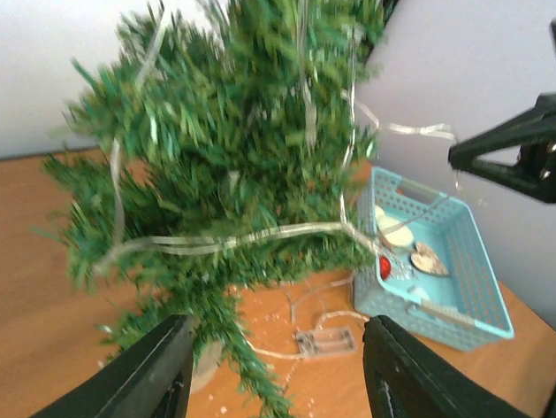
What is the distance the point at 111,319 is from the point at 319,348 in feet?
0.841

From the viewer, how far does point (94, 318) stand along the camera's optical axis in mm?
380

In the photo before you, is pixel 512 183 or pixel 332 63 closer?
pixel 332 63

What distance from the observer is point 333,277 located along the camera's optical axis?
1.783ft

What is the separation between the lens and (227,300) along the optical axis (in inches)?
11.05

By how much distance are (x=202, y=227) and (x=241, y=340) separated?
15.0cm

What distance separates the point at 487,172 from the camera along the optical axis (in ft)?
0.884

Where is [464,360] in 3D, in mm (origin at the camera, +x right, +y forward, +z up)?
(280, 515, -227)

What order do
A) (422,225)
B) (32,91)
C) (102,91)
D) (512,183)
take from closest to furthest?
(102,91) < (512,183) < (32,91) < (422,225)

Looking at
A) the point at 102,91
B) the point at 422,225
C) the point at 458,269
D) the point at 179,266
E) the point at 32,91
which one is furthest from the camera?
the point at 422,225

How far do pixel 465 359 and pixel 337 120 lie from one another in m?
0.521

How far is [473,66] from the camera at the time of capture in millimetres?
700

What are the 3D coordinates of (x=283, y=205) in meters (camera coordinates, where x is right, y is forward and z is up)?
(0.003, 0.175, 0.002)

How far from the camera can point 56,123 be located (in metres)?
0.524

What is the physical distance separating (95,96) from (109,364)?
0.350 ft

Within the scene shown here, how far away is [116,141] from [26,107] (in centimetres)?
46.9

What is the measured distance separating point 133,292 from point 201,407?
0.510 ft

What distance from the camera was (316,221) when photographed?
0.183 metres

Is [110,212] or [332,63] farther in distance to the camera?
[110,212]

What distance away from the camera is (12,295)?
14.48 inches

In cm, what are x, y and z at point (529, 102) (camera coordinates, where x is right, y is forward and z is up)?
(47.1, 64.6, 19.9)

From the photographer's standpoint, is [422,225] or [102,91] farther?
[422,225]

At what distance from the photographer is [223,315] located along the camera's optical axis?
0.883 feet
